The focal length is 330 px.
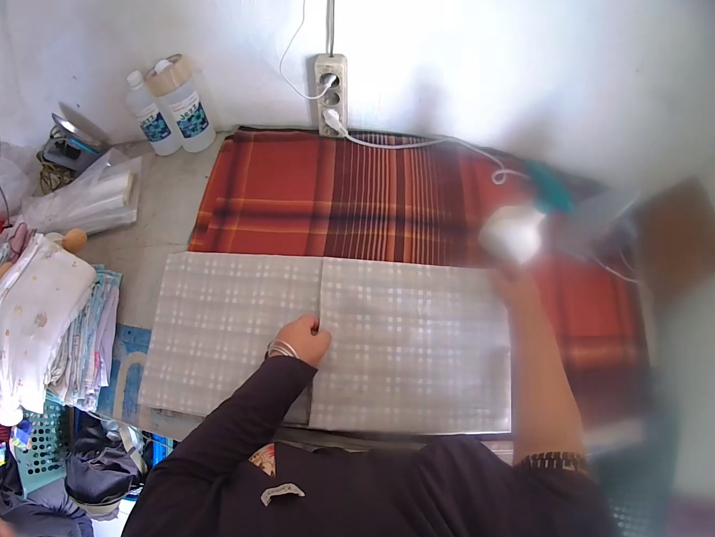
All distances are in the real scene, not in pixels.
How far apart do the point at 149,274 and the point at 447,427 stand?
59.5 centimetres

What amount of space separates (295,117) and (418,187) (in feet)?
1.02

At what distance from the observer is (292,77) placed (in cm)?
57.3

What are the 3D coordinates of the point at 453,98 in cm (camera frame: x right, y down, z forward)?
(20.4, -36.0, 60.3)

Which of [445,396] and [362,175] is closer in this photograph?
[445,396]

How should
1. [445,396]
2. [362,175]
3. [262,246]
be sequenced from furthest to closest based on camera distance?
[362,175], [262,246], [445,396]

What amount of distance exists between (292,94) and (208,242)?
0.35 metres

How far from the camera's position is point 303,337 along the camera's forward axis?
44.1 centimetres

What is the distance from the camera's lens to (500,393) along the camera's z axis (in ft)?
1.55

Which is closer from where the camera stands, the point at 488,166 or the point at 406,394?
the point at 406,394

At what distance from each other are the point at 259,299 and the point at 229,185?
0.26 meters

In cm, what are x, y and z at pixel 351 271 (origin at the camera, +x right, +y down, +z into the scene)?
(-1.0, 0.6, 53.9)

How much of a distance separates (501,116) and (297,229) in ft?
1.66

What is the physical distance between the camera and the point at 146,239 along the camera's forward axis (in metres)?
0.57

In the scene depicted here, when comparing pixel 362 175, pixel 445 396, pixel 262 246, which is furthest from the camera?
pixel 362 175

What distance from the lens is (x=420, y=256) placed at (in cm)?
58.3

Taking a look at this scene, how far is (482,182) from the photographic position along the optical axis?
66.1 cm

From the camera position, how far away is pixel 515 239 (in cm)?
49.5

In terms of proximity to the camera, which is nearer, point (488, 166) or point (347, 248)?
point (347, 248)

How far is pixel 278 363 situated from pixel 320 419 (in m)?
0.12

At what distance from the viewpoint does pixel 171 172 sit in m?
0.65

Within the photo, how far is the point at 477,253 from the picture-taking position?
1.927ft

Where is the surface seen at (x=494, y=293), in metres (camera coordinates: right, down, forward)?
(0.237, 0.040, 0.532)
